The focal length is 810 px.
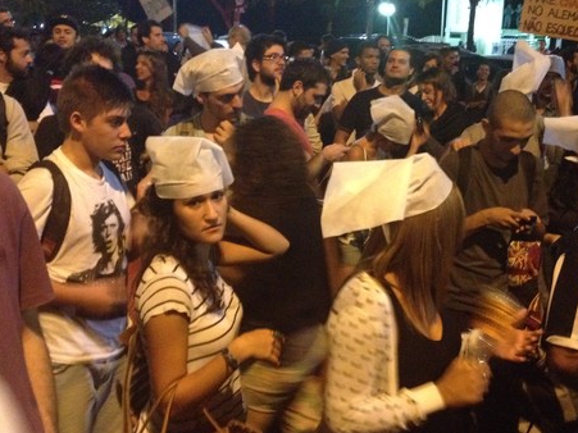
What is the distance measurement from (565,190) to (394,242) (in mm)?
2832

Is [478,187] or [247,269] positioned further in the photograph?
[478,187]

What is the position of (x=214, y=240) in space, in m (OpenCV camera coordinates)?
(-0.29, 0.09, 3.19)

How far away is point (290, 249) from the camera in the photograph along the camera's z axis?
12.3 feet

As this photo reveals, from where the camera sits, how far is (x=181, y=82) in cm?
553

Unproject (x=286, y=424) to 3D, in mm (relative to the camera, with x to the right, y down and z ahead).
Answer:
(-11, 937, 3693)

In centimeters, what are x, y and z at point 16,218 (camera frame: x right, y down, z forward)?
(-75, 0, 225)

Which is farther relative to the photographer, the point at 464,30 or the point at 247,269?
the point at 464,30

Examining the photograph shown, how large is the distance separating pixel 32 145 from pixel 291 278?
2.26m

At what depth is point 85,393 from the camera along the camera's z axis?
3.51 m

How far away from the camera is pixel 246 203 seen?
385cm

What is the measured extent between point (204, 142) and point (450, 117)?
5.03m

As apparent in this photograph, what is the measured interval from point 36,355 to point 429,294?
1.26 meters

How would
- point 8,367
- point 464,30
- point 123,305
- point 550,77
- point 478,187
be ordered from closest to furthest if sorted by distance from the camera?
1. point 8,367
2. point 123,305
3. point 478,187
4. point 550,77
5. point 464,30

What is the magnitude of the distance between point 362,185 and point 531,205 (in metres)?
2.37

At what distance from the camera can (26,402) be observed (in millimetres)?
2214

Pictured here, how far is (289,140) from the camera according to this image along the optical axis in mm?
3801

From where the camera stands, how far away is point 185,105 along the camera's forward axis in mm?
7500

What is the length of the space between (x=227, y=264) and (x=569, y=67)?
34.1ft

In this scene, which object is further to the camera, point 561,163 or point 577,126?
point 561,163

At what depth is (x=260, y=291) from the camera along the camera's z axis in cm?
374

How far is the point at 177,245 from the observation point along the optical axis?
3103 millimetres

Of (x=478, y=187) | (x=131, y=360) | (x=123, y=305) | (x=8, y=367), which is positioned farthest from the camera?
(x=478, y=187)
